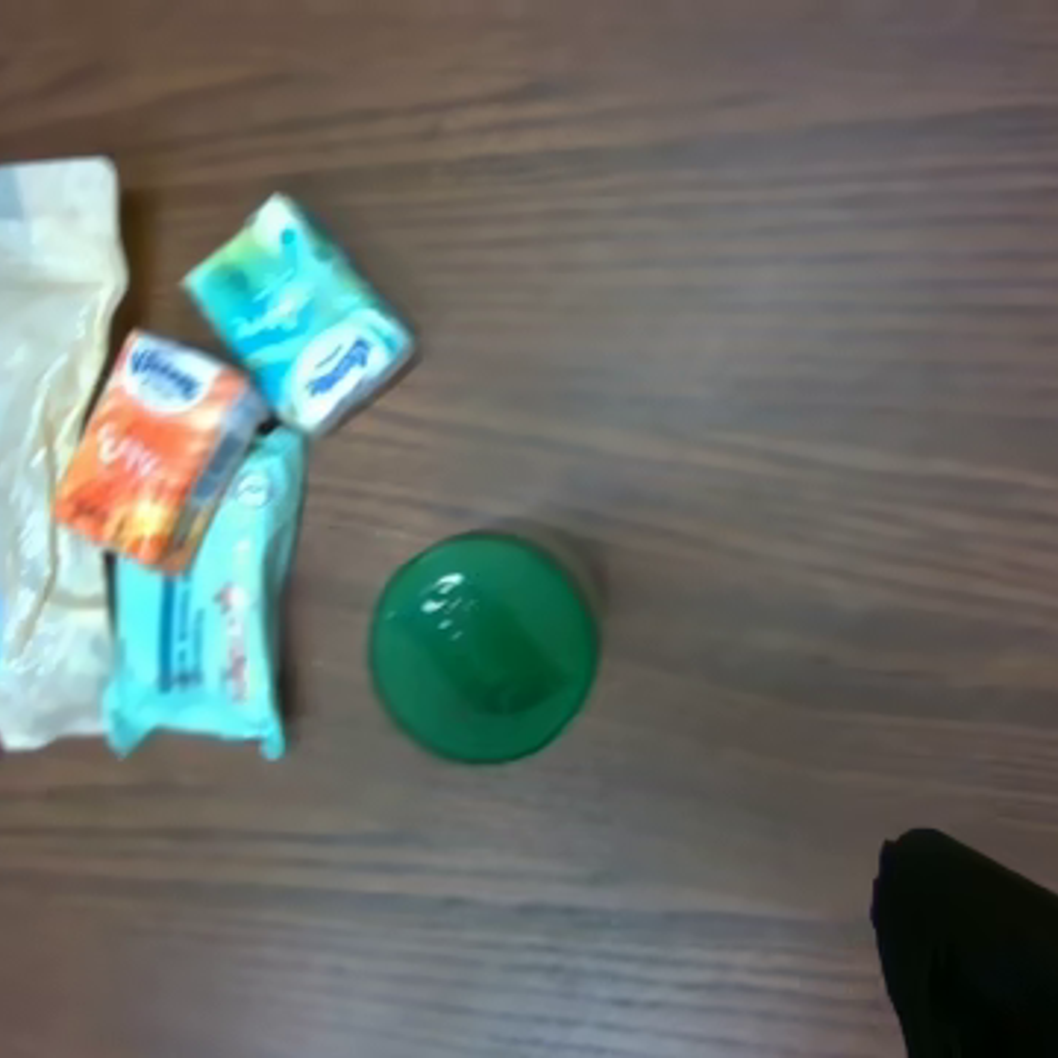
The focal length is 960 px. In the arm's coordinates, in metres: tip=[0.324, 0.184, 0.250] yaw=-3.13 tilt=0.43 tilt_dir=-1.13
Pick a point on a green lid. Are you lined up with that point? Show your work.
Green lid: at (480, 648)
Going straight down, the gripper lands at: (542, 629)
Offset right in the image: about -0.017 m
Offset up in the image: about -0.006 m
Image right, in the arm's axes = (cos(yaw), sin(yaw)) = (cos(-3.13), sin(-3.13)) = (-1.000, -0.012)
Image up, in the arm's axes = (-sin(yaw), cos(yaw)) = (0.012, -1.000)
Move = offset right * image right + offset up * image up = -0.017 * (-1.000, -0.012) + (-0.006) * (0.012, -1.000) = (0.017, 0.006) m
New position = tip + move = (0.324, 0.184) + (0.017, 0.006) = (0.341, 0.190) m
Distance to move = sqrt(0.017^2 + 0.006^2) = 0.018 m
Lined up (within 0.02 m)? 0.018 < 0.02, so yes
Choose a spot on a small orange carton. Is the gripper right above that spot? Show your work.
Small orange carton: at (180, 409)
Going straight down, the gripper lands at: (542, 629)
Offset right in the image: about -0.128 m
Offset up in the image: about 0.065 m
Image right, in the arm's axes = (cos(yaw), sin(yaw)) = (cos(-3.13), sin(-3.13)) = (-1.000, -0.012)
Image up, in the arm's axes = (-sin(yaw), cos(yaw)) = (0.012, -1.000)
Move = offset right * image right + offset up * image up = -0.128 * (-1.000, -0.012) + 0.065 * (0.012, -1.000) = (0.129, -0.063) m
New position = tip + move = (0.324, 0.184) + (0.129, -0.063) = (0.453, 0.121) m
Distance to move = sqrt(0.129^2 + (-0.063)^2) = 0.144 m
Lined up (within 0.02 m)? 0.144 >= 0.02, so no
